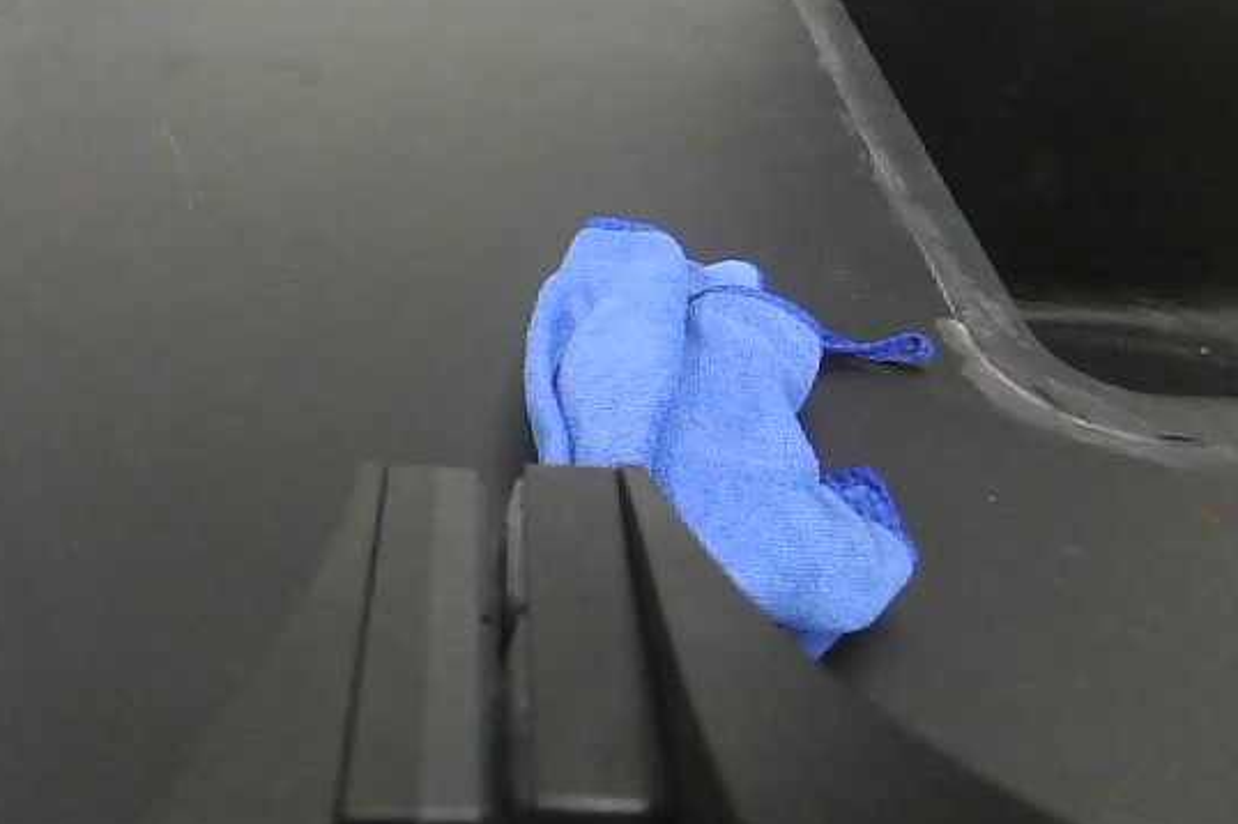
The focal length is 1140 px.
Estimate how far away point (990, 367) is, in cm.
35.5
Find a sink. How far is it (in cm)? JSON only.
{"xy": [1055, 97], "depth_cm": 73.2}
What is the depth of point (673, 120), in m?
0.473
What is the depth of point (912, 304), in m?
0.378
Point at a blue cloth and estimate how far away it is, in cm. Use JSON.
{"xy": [709, 422], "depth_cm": 26.6}
